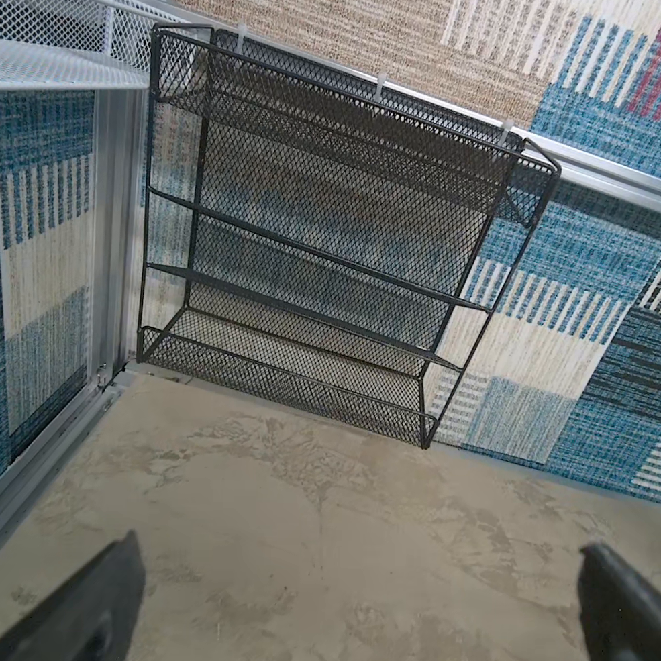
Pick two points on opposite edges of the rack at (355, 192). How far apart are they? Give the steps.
Actual size: about 45.0 cm
Edge pixels: (147, 184), (504, 293)
Apparent size = sqrt((504 - 147)^2 + (293 - 184)^2) = 373 px
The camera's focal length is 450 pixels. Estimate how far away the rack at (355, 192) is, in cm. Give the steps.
Distance = focal length * actual size / apparent size = 450 * 45.0 / 373 = 54.3 cm
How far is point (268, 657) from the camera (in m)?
0.354
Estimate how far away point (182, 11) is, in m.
0.431
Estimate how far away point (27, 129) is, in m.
0.381
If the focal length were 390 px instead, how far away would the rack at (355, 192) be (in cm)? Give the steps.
Distance = focal length * actual size / apparent size = 390 * 45.0 / 373 = 47.1 cm
